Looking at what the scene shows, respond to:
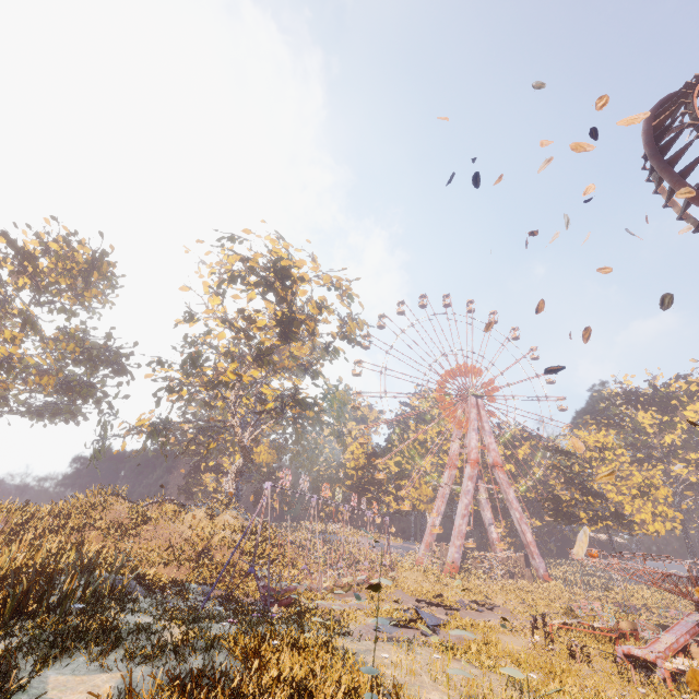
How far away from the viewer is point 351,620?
1747 cm

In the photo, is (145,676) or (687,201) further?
(687,201)

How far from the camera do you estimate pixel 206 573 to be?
2511 cm

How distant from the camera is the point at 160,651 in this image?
7484mm

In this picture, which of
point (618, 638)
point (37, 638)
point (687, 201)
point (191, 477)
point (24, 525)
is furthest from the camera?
point (191, 477)

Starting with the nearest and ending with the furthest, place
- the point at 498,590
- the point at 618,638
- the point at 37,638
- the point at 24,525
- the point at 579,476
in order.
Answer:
the point at 37,638 → the point at 618,638 → the point at 24,525 → the point at 498,590 → the point at 579,476

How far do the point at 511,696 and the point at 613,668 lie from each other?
871 cm

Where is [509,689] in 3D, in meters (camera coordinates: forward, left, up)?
(9.02, -4.13, -8.78)

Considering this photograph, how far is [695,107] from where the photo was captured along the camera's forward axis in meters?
13.0

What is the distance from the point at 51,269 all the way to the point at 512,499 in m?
67.2

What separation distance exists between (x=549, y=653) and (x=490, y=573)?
131 feet

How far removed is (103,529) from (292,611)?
1771 cm

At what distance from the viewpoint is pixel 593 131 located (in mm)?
6332

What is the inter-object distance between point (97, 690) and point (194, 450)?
66.8 metres

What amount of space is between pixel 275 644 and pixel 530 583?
172 feet

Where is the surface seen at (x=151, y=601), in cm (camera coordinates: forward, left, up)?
(1268, 719, -913)

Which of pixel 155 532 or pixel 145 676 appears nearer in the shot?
pixel 145 676

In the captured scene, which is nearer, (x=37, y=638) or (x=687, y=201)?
(x=37, y=638)

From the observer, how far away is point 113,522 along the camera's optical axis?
2606 centimetres

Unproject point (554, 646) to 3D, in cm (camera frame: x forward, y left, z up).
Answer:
(1581, -927, -1342)

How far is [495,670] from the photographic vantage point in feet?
34.8

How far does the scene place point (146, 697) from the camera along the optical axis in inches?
235

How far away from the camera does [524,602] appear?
30.0 metres
